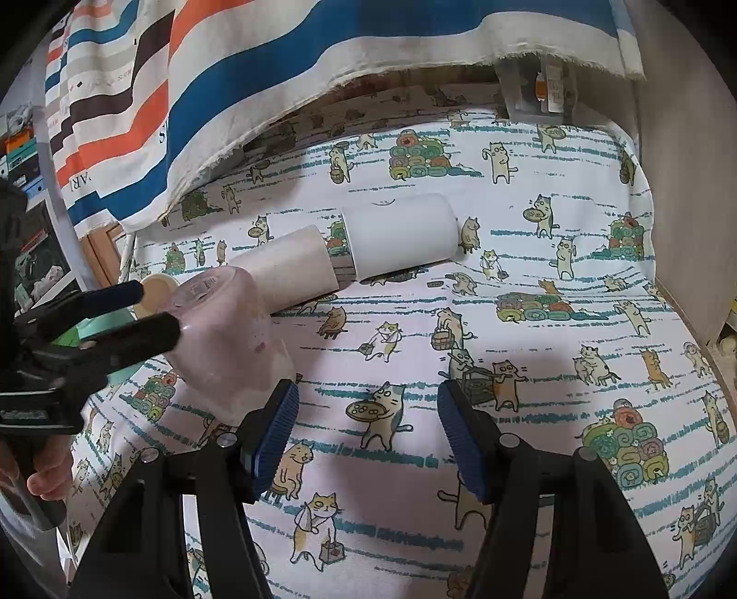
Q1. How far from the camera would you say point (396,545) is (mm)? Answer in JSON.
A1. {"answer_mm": 102}

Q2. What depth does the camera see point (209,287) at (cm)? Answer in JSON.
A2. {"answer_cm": 15.8}

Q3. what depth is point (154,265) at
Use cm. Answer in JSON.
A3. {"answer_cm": 49.8}

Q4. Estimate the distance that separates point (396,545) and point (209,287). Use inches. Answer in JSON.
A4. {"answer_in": 7.1}

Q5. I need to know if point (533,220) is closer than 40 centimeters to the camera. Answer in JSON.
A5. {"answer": true}

